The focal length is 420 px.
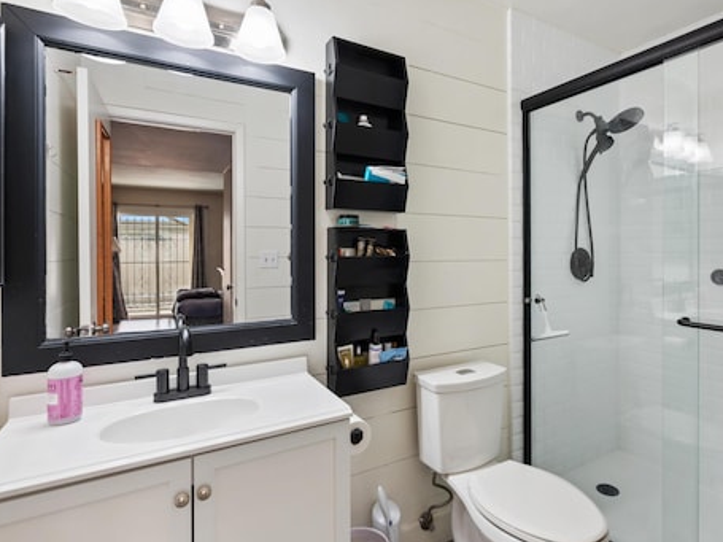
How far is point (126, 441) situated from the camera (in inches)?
48.7

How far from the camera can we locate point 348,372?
154 centimetres

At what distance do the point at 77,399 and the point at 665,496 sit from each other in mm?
1989

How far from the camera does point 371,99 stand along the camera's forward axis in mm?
1558

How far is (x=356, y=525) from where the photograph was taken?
5.42ft

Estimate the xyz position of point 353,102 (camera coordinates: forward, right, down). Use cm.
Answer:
(156, -2, -63)

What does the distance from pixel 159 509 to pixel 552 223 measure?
1.85 metres

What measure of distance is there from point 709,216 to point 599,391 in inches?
39.0

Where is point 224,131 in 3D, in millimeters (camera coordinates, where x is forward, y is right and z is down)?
(1497, -456, -485)

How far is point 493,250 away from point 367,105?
88 cm

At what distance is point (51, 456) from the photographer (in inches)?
40.2

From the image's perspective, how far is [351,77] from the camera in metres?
1.52

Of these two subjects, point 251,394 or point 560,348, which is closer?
point 251,394

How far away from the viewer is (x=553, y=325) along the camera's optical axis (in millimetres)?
1950

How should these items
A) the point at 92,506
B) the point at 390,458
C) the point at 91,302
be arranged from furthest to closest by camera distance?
the point at 390,458, the point at 91,302, the point at 92,506

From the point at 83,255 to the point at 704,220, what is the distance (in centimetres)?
217

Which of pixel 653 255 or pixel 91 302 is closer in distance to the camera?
pixel 91 302

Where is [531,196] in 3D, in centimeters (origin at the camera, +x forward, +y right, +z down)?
(196, 86, -37)

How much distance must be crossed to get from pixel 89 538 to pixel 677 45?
7.00ft

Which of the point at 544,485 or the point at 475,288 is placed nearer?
the point at 544,485

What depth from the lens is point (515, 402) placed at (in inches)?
78.3

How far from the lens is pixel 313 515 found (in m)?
1.15

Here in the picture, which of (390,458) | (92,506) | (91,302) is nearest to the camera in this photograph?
(92,506)
